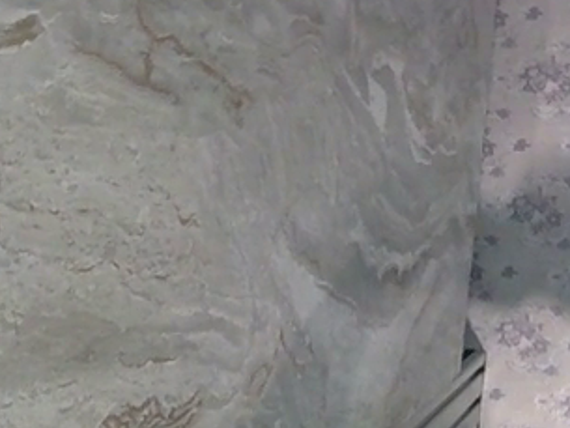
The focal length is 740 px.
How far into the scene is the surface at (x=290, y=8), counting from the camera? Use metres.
The camera is 0.295 m from the surface at (x=290, y=8).
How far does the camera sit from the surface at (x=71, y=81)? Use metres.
0.197 m or so.
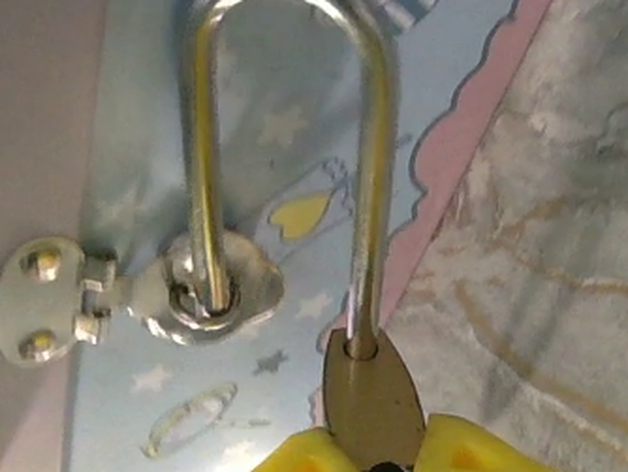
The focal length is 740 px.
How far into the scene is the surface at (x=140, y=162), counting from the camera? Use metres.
The camera is 0.082 m from the surface at (x=140, y=162).
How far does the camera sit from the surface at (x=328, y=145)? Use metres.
0.095 m or so.
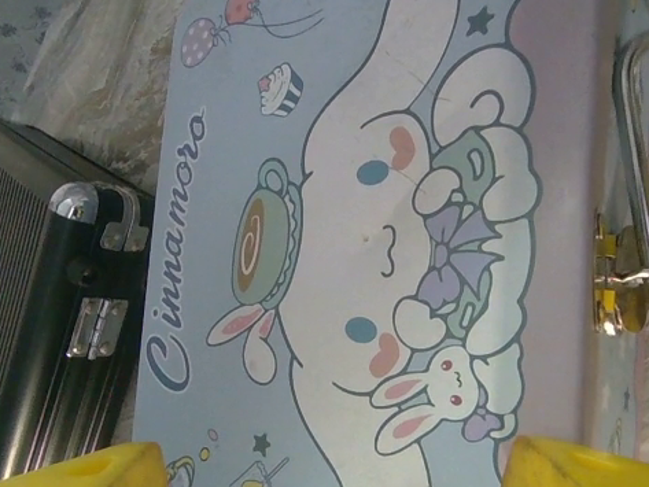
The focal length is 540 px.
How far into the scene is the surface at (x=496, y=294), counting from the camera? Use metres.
The camera is 0.098 m from the surface at (x=496, y=294).
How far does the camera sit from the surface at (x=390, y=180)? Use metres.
0.117 m or so.
